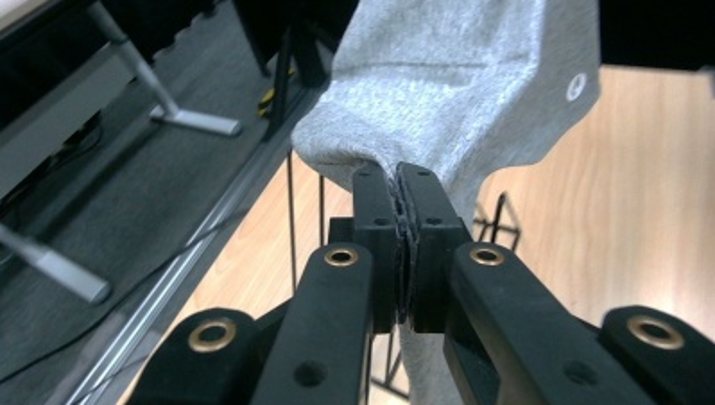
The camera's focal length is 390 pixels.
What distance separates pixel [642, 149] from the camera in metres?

approx. 0.43 metres

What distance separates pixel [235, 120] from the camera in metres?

approx. 1.68 metres

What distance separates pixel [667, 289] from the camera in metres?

approx. 0.34 metres

